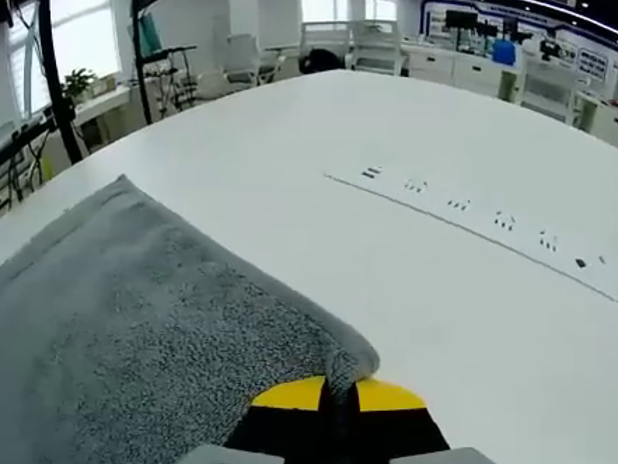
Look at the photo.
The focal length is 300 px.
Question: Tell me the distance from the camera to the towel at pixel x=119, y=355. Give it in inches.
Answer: Around 5.0 inches.

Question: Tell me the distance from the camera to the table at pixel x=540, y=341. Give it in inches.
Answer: Around 4.7 inches.

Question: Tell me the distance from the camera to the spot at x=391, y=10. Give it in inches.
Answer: Around 200.7 inches.

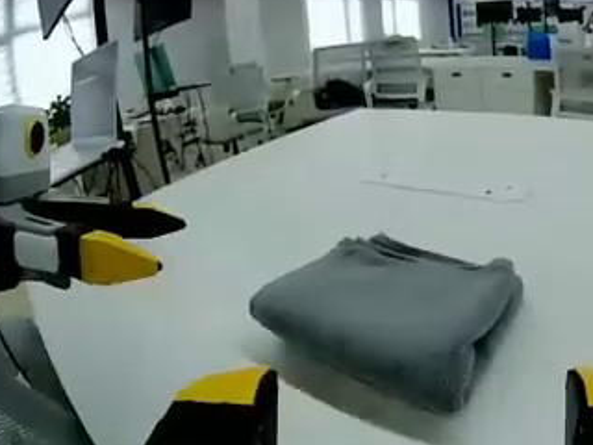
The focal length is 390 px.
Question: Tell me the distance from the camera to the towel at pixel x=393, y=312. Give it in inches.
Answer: Around 11.3 inches.

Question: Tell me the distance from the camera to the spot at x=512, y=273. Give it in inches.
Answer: Around 12.0 inches.

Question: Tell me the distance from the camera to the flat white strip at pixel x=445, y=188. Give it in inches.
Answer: Around 23.6 inches.

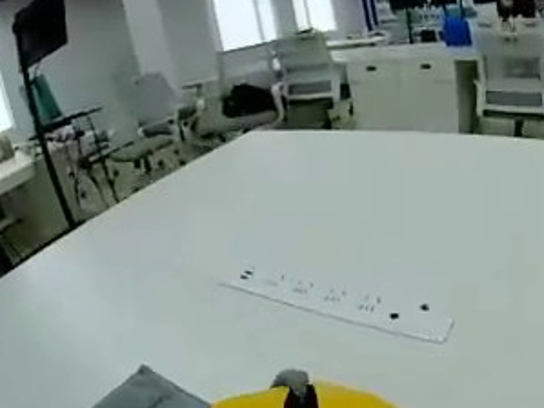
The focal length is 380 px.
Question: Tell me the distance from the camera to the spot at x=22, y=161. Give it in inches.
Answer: Around 81.4 inches.

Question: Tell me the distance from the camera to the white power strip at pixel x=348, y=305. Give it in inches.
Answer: Around 15.7 inches.

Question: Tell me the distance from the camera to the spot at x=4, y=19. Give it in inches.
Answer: Around 140.6 inches.

